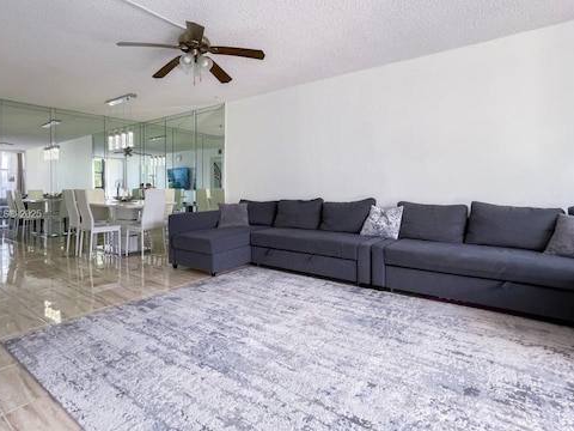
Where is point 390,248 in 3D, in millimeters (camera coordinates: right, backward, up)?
(1001, -3300, -319)

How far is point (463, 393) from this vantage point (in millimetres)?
1727

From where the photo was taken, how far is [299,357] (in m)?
2.05

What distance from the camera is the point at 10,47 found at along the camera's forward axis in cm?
353

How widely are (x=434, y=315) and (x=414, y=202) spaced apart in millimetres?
1609

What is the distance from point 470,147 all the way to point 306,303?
2.47 meters

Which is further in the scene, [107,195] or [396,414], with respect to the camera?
[107,195]

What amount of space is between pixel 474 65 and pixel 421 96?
1.89 ft

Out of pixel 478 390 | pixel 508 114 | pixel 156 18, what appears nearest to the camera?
pixel 478 390

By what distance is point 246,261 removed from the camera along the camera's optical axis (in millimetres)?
4301

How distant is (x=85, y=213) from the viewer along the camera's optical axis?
4759 millimetres

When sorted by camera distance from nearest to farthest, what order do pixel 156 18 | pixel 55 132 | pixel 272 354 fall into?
pixel 272 354
pixel 156 18
pixel 55 132

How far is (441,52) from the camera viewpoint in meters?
3.82

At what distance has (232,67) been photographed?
4189mm

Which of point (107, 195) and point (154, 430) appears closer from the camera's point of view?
point (154, 430)

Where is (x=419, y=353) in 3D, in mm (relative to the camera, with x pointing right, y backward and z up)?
(821, -2123, -862)

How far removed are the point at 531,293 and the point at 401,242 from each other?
1153 mm

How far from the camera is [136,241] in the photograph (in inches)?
207

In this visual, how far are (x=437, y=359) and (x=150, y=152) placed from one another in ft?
24.3

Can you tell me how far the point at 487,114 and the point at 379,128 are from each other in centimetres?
115

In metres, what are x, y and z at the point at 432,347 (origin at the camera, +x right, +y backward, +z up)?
(0.94, -2.21, -0.86)

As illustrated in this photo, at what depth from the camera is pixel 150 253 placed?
5.18 m

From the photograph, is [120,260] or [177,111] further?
[177,111]
